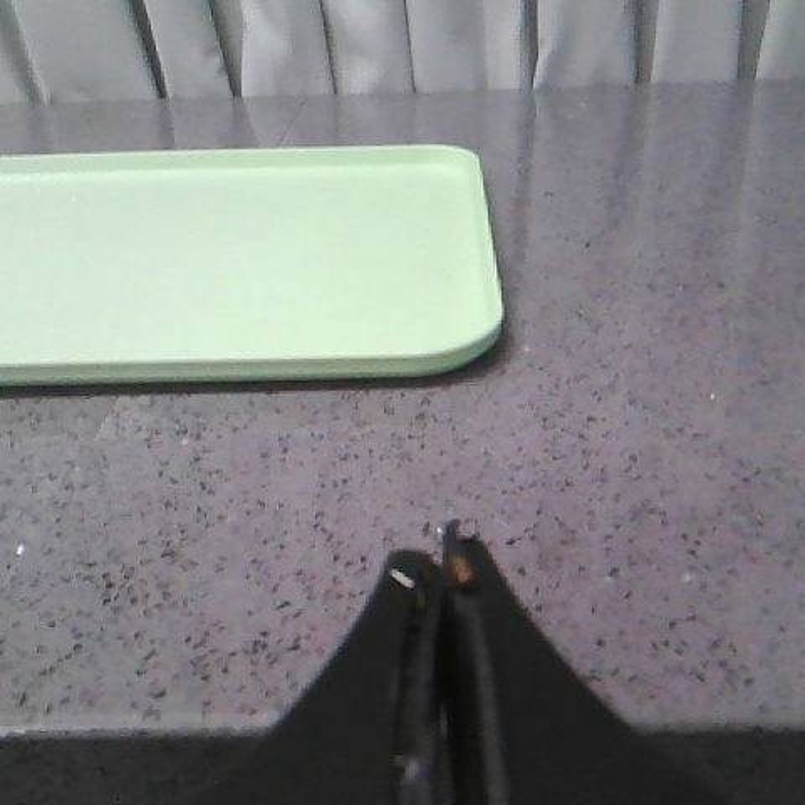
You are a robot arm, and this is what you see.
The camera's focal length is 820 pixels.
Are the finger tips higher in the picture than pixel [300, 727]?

yes

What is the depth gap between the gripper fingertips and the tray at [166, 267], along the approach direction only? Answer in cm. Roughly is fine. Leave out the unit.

28

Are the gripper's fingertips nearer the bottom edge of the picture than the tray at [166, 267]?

yes

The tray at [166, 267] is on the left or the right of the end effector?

left

